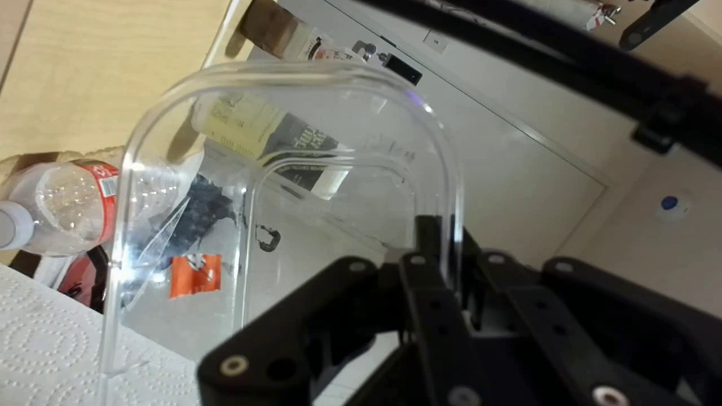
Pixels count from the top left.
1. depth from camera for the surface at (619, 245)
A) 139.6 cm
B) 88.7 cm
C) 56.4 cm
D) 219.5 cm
D)
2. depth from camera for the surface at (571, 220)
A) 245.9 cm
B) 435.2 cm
A)
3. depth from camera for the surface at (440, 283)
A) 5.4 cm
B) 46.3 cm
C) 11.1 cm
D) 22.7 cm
C)
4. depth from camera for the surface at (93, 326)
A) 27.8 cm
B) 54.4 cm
A)
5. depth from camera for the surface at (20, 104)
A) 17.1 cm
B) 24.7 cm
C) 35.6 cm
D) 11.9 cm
B)
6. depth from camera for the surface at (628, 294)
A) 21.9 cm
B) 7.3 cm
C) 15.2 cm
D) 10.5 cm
D)
